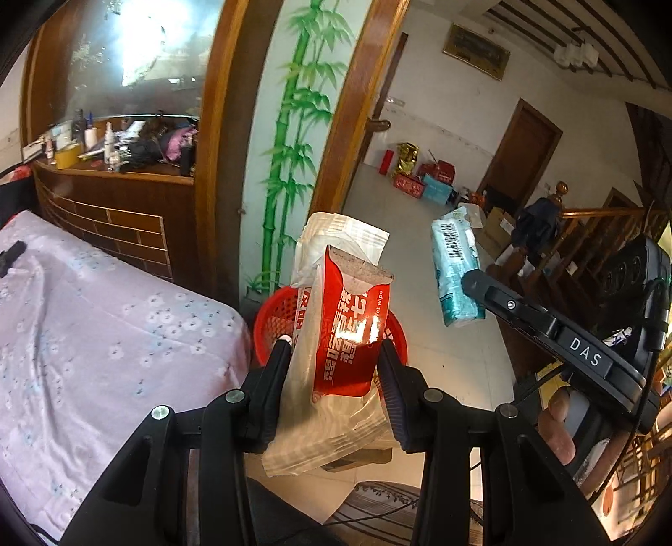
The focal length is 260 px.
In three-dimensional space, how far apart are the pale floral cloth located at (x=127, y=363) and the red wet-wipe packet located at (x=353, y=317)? Around 32.6cm.
